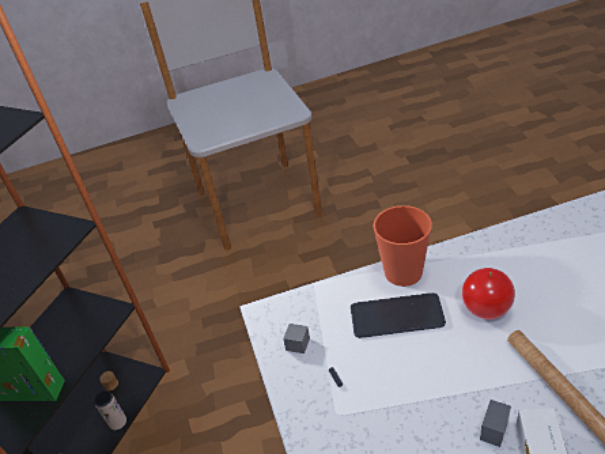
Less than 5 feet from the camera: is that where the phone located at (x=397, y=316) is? yes
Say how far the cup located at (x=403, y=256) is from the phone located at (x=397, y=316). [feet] 0.3
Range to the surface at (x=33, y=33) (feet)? 8.8
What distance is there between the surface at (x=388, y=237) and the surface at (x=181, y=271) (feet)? 4.8
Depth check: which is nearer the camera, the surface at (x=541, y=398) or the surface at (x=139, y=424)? surface at (x=541, y=398)
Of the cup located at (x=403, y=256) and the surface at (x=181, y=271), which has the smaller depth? cup located at (x=403, y=256)
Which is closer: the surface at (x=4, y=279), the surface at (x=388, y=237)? surface at (x=388, y=237)
